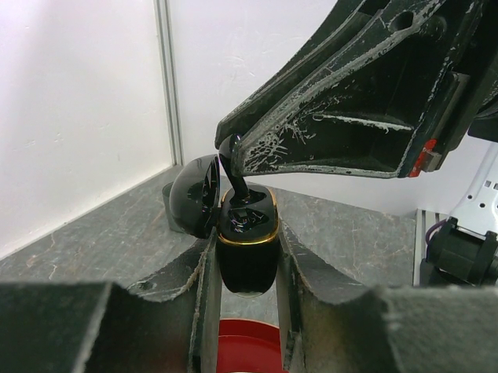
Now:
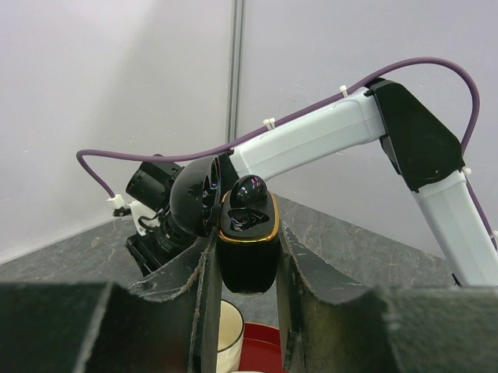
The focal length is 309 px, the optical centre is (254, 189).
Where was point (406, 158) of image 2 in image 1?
moved
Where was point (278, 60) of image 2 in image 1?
[211, 32]
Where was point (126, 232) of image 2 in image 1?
[68, 244]
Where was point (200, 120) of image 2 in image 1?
[136, 108]
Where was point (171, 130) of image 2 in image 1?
[104, 123]
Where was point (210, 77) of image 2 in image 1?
[139, 58]
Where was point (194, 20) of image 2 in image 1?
out of view
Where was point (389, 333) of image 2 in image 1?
on the gripper
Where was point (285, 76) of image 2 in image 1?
[221, 50]
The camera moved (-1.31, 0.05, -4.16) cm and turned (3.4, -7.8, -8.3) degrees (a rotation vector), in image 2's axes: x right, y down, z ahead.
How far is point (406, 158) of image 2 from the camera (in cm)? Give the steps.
Same point in image 1: it moved, so can't triangulate
Depth by eye ~ 33.4 cm
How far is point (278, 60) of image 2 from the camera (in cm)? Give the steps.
Same point in image 1: (211, 32)
Lens distortion: small
Without the rotation = (211, 32) rotated by (-3.4, 7.8, 8.3) degrees = (275, 54)
Shift in y = 54 - 60 = -6 px, too small to triangulate
Depth by eye ~ 86.5 cm
